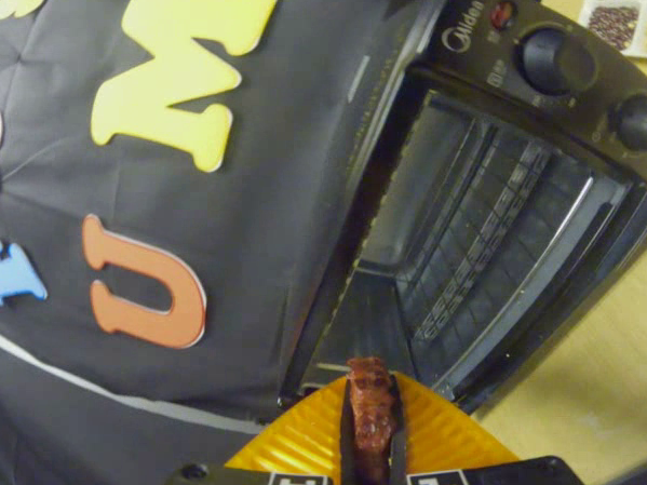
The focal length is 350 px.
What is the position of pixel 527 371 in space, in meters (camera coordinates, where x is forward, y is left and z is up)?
(0.239, -0.169, -0.128)

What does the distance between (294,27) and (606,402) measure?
24.25 inches

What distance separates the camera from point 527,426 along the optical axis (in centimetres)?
21.0

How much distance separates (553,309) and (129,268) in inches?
26.69

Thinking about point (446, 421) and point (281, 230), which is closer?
point (446, 421)

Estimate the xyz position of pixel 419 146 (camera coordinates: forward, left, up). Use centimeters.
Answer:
(36.6, -10.5, 12.4)

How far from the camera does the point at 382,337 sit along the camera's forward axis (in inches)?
12.50

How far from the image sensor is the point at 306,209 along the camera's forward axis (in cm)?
54.1

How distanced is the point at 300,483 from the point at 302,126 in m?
0.503

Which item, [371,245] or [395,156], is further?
[371,245]

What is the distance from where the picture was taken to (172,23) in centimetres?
42.2

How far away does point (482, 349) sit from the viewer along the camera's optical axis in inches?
9.69

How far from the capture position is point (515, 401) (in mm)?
237

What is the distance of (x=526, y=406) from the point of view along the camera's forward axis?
0.728 ft

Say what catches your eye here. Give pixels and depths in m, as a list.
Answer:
- rack (493, 225): 0.285 m

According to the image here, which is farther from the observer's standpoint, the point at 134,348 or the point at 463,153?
the point at 134,348

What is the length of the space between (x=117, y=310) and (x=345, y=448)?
72.7 centimetres

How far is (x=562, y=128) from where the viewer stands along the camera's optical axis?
5.01 inches
